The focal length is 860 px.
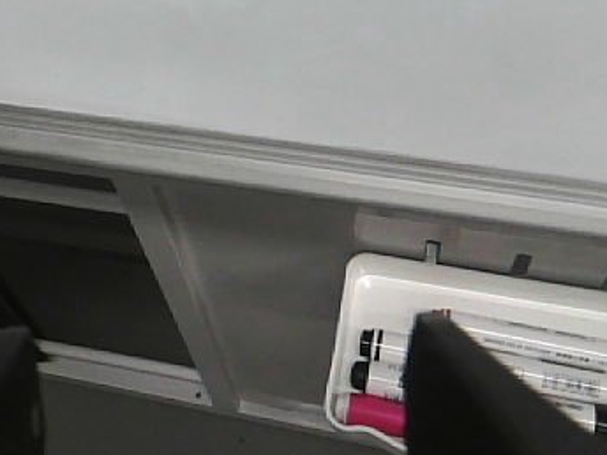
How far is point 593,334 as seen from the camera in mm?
423

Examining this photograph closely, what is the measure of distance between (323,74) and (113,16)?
0.244 feet

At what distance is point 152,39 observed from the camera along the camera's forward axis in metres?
0.286

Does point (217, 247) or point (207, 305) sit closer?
point (217, 247)

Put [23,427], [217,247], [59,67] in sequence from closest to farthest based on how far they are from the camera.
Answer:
[23,427] → [59,67] → [217,247]

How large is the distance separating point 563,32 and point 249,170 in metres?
0.110

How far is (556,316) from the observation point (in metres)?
0.423

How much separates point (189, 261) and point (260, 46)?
20.6cm

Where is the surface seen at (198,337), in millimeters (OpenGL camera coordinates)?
(-67, -70, -556)

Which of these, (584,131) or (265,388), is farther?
(265,388)

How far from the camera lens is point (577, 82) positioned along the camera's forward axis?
26.7 cm

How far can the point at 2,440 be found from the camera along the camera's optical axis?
0.095 metres

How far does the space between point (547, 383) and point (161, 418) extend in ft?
2.538

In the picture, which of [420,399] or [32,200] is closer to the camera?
[420,399]

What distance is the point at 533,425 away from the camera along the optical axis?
8.9 cm

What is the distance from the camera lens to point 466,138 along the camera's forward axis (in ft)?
0.930

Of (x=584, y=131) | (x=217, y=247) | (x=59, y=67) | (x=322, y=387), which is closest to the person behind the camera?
(x=584, y=131)

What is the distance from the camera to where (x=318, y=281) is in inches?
18.21

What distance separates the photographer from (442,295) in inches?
16.67

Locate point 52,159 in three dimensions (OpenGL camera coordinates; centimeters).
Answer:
(-9.4, 2.5, -31.4)

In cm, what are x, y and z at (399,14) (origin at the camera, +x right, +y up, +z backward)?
(3.0, 6.6, -26.6)

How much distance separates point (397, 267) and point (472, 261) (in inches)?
1.34

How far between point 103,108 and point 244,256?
0.164 meters
